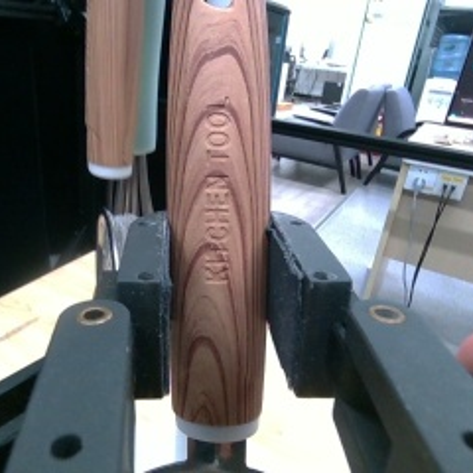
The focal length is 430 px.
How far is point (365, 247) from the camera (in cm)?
235.8
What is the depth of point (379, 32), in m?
4.151
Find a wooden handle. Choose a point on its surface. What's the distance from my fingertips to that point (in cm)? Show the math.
Where the fingertips would meet: at (225, 261), depth ≈ 11.2 cm
Wooden handle: at (217, 93), depth ≈ 9.6 cm
Ahead = object depth - fingertip depth = 9.6 - 11.2 = -1.6 cm
Right of the fingertips ≈ -0.3 cm
Down from the fingertips ≈ -3.8 cm
Straight-line distance = sqrt(ahead^2 + right^2 + down^2) = sqrt((-1.6)^2 + (-0.3)^2 + (-3.8)^2) = 4.1 cm
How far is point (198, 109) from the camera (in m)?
0.097
